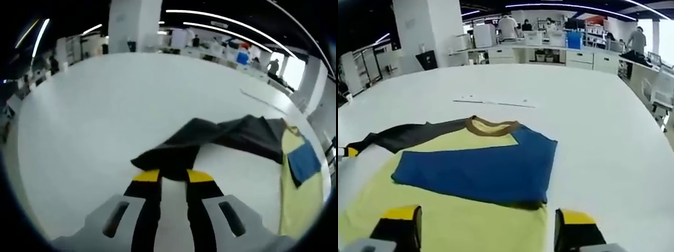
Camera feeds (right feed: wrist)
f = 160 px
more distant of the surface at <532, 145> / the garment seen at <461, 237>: the surface at <532, 145>
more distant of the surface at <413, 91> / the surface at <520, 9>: the surface at <520, 9>
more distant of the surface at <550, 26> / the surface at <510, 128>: the surface at <550, 26>
